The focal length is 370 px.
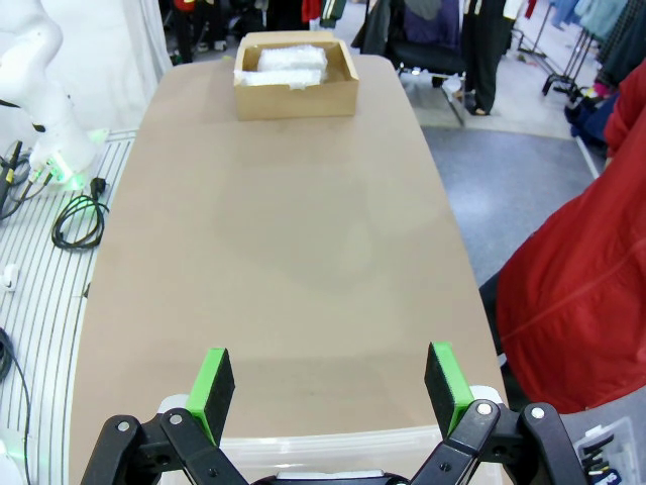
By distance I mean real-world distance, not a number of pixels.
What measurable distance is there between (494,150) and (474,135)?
0.515 ft

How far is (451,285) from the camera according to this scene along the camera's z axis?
522 mm

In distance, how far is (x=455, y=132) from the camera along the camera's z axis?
2148 mm

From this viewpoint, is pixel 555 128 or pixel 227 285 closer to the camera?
pixel 227 285

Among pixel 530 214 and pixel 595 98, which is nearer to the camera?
pixel 530 214

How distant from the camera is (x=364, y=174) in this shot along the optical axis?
639 mm

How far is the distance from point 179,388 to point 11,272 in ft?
1.834

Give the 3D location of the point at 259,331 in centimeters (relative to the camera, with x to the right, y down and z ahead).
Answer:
(-8.4, 10.7, 47.4)

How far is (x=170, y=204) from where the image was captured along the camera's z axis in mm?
587

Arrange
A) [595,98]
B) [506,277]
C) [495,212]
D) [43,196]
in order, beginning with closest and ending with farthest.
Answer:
[506,277] < [43,196] < [495,212] < [595,98]

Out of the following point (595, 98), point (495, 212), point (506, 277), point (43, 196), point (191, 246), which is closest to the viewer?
point (191, 246)

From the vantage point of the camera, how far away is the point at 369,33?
6.368ft

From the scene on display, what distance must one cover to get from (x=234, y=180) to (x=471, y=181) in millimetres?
1654

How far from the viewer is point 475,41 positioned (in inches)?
74.75

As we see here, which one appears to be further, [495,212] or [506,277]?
[495,212]

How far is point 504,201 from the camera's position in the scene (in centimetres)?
185.7

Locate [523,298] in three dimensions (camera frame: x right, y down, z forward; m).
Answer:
(0.353, 0.084, 0.578)

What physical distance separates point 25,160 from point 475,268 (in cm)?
184.3

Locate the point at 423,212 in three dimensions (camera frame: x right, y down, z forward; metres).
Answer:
(0.167, -0.063, 0.596)

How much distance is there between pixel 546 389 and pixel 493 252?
1225 millimetres

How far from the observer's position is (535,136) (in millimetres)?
2223

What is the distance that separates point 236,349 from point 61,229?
0.591 m

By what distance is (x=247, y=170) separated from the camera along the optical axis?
2.079 ft
